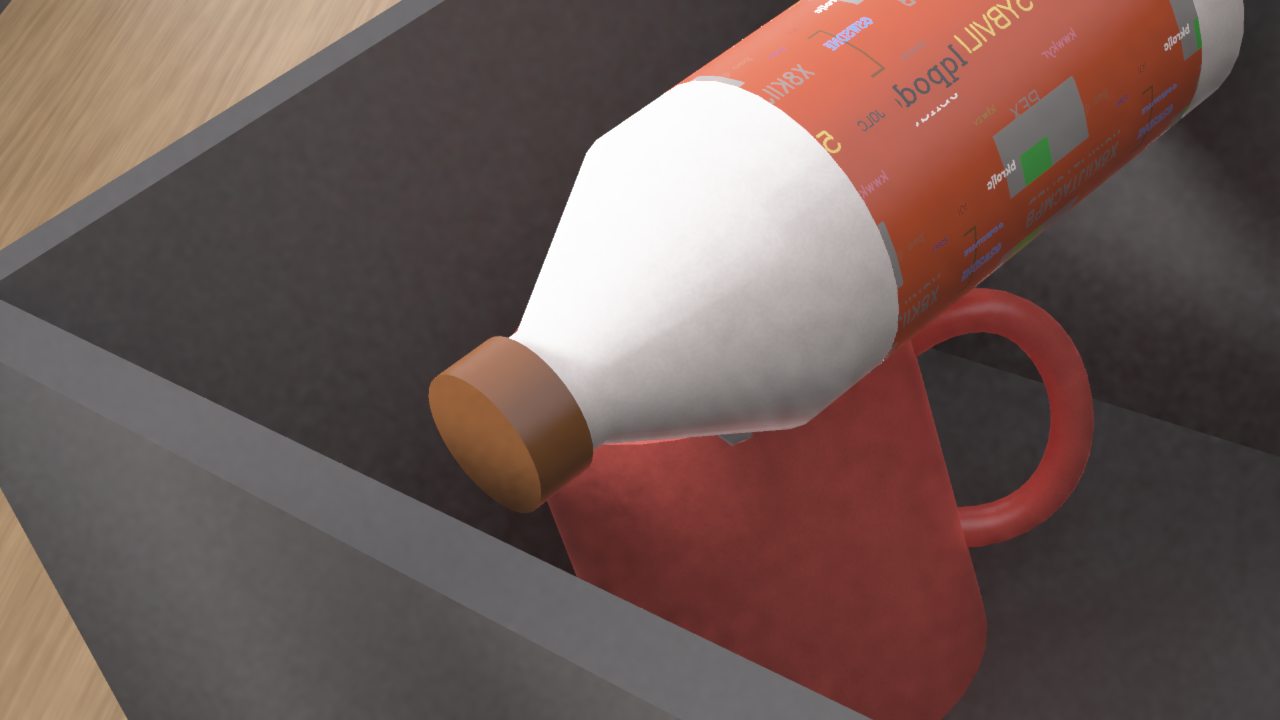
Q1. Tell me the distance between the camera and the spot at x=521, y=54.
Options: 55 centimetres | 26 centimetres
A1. 55 centimetres

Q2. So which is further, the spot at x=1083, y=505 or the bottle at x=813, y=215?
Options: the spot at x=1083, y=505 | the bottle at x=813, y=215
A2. the spot at x=1083, y=505

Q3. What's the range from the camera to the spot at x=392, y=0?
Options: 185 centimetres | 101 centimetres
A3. 101 centimetres

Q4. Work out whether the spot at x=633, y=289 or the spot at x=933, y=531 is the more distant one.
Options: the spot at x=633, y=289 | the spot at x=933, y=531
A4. the spot at x=933, y=531

